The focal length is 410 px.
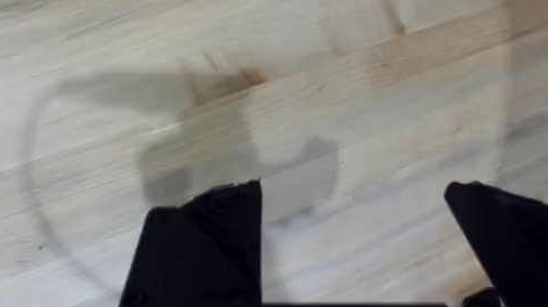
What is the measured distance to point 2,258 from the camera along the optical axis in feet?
1.175

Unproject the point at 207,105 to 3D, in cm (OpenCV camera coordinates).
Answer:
(-6.5, -4.6, 39.6)

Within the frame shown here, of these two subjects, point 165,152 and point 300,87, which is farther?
point 300,87

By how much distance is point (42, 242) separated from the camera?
36.6cm

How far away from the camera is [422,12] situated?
450mm

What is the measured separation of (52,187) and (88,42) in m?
0.136

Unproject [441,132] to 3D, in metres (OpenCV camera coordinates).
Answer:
(0.189, -0.023, 0.468)

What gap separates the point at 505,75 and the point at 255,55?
0.298 meters

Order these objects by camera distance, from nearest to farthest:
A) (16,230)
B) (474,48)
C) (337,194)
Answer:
(16,230) → (337,194) → (474,48)

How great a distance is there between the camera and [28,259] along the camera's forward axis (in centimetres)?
36.4

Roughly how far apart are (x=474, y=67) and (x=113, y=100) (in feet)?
1.279

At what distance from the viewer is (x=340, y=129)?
0.435 m

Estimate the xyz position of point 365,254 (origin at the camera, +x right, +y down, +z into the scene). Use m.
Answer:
(0.101, 0.113, 0.454)

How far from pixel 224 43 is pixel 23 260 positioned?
0.898 ft

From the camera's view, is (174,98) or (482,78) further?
(482,78)

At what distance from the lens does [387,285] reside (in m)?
0.464

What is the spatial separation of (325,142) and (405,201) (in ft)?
0.389

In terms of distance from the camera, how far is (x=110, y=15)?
36.7 cm

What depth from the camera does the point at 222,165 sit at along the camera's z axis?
40.5 cm

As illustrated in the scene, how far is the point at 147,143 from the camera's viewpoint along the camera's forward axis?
384 mm

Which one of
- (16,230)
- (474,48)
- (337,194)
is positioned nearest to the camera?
(16,230)

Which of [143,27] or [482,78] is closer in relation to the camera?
[143,27]

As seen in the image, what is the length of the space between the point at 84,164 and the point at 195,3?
18.2 centimetres
